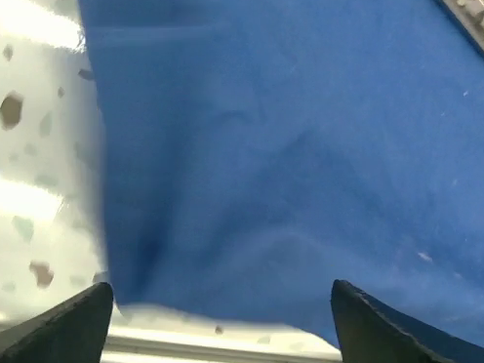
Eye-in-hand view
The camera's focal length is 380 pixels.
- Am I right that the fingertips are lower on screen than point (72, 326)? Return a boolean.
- false
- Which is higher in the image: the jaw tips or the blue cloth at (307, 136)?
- the blue cloth at (307, 136)
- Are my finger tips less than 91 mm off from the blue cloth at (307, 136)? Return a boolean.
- false
